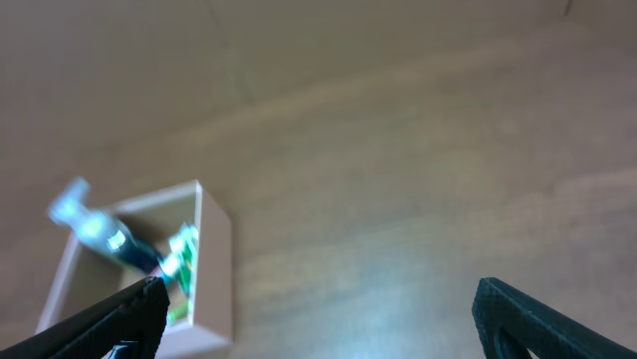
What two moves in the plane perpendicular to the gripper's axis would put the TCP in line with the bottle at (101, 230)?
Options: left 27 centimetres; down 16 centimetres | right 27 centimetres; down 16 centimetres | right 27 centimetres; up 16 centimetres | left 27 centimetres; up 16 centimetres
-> left 27 centimetres; down 16 centimetres
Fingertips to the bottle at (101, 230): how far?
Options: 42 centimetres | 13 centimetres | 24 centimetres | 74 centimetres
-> 42 centimetres
